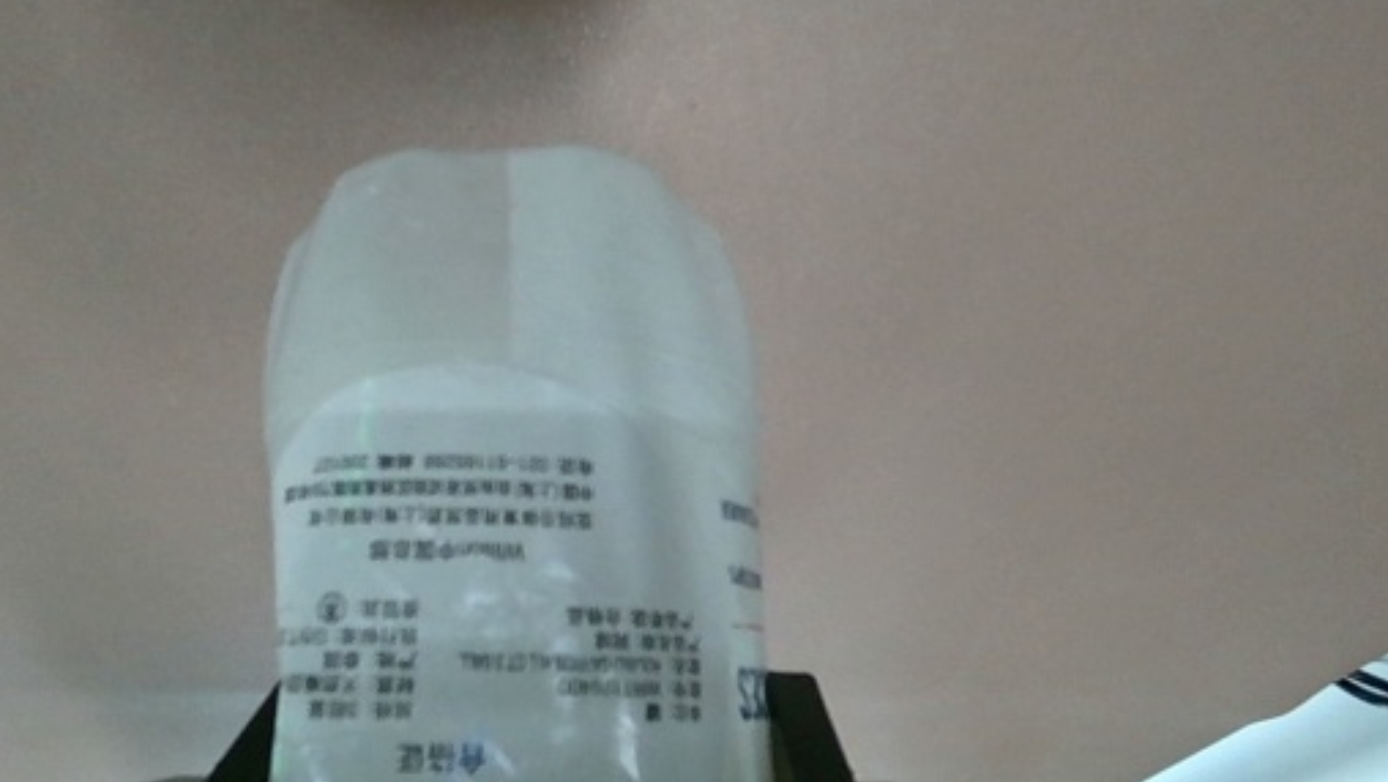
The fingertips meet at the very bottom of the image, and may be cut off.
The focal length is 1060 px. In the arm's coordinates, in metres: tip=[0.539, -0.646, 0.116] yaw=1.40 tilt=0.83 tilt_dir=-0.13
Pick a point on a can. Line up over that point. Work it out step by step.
Can: at (512, 591)
Going straight down, the gripper lands at: (535, 180)
Offset right in the image ≈ 0.000 m
Offset up in the image ≈ 0.054 m (measured in the arm's xy plane; from this camera angle, the point appears below the landing spot)
Image right, in the arm's axes = (cos(yaw), sin(yaw)) = (cos(1.40), sin(1.40)) = (0.170, 0.985)
Image up, in the arm's axes = (-sin(yaw), cos(yaw)) = (-0.985, 0.170)
Move = offset right × image right + offset up × image up = 0.000 × (0.170, 0.985) + 0.054 × (-0.985, 0.170) = (-0.053, 0.009) m
Target = tip + move = (0.539, -0.646) + (-0.053, 0.009) = (0.486, -0.637) m
Length of the move = √((-0.053)² + 0.009²) = 0.054 m
Lined up before the move (within 0.02 m)? 0.054 ≥ 0.02, so no
